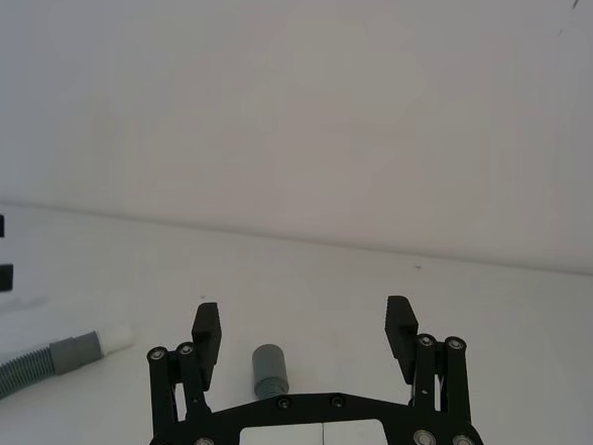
Weighing the cuff at <270, 367> against the spot at pixel <525, 255> for camera distance, the nearer is the cuff at <270, 367>.
The spot at pixel <561, 338> has a depth from the camera of 40 centimeters.
Between the spot at pixel <51, 2> and the spot at pixel <326, 376>, the one that comes first in depth is the spot at pixel <326, 376>.
The spot at pixel <118, 67> lies at roughly 50 centimeters from the camera.
The straight-line distance between the cuff at <270, 367> and the spot at pixel <118, 67> is 42 centimeters.
The spot at pixel <142, 125> has a depth from the camera of 54 centimeters.
The spot at pixel <293, 124> lies at roughly 50 centimeters from the camera.
